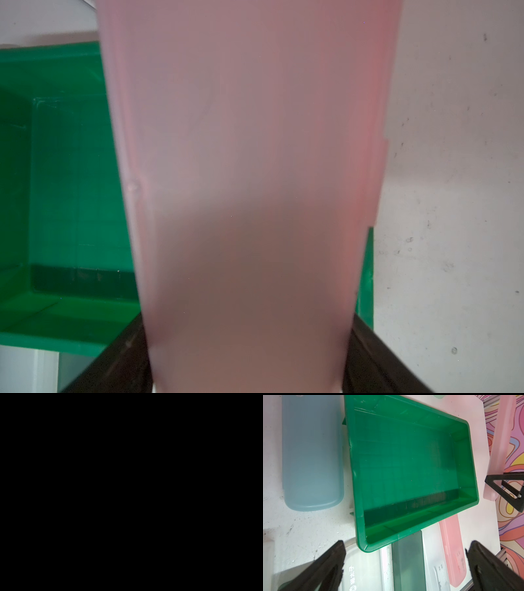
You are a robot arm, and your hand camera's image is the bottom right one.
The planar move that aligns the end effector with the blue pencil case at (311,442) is 0.14 m left and 0.04 m up.
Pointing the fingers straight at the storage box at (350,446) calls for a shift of 0.08 m left and 0.04 m up.
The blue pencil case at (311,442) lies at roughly 0.19 m from the camera.
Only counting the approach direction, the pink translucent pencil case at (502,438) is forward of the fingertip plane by 0.21 m.
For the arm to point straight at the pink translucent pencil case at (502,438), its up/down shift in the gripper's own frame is 0.03 m up.
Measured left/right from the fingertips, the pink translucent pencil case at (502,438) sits 0.20 m right.
